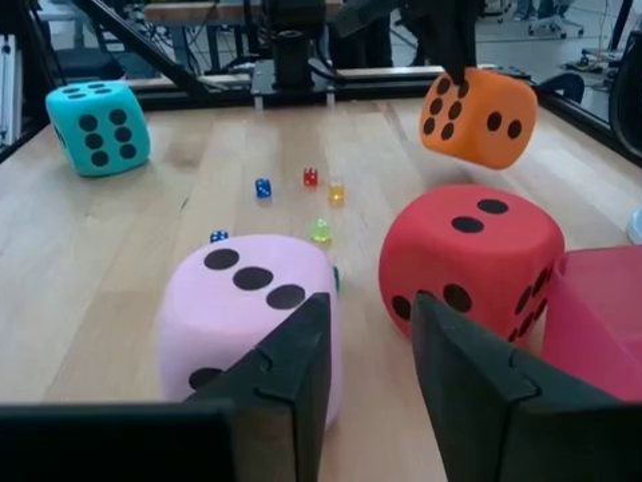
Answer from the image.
If the small red die near (472, 249) and the orange die near (478, 115) were slid sideways until both sat on one line of sight from the camera, which would be hidden behind the other, the small red die near (472, 249) or the orange die near (478, 115)?
A) the orange die B) the small red die
Answer:
A
Is it correct to say that the small red die near (472, 249) sits nearer to the camera than the orange die near (478, 115)?
A) yes B) no
Answer:
A
